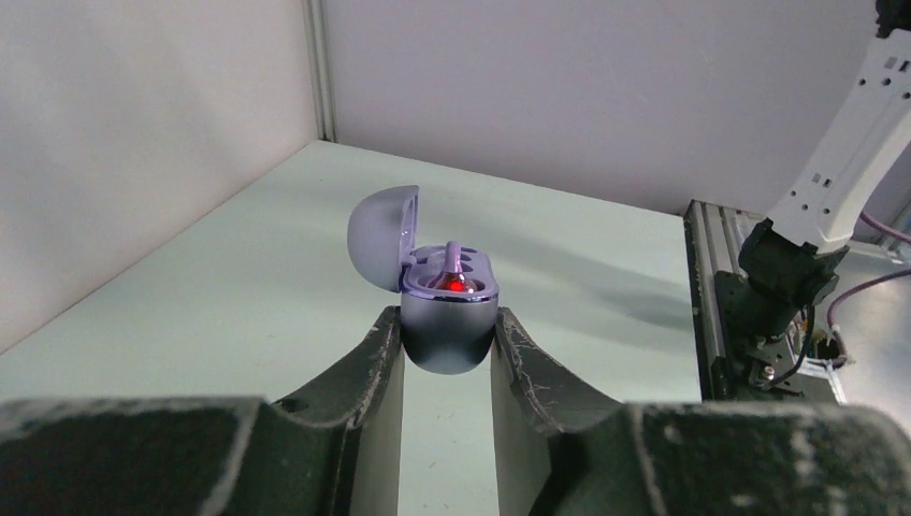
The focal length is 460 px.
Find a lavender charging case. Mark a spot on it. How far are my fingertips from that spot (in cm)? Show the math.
Where the fingertips would meet: at (453, 318), depth ~ 14.9 cm
Lavender charging case: at (447, 317), depth ~ 12.1 cm
Ahead = object depth - fingertip depth = 12.1 - 14.9 = -2.8 cm
Right of the fingertips ~ -0.1 cm
Down from the fingertips ~ -0.4 cm
Distance = sqrt(ahead**2 + right**2 + down**2) = sqrt((-2.8)**2 + (-0.1)**2 + (-0.4)**2) = 2.8 cm
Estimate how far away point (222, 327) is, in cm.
52.6
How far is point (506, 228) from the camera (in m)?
0.723
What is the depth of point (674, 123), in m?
0.757
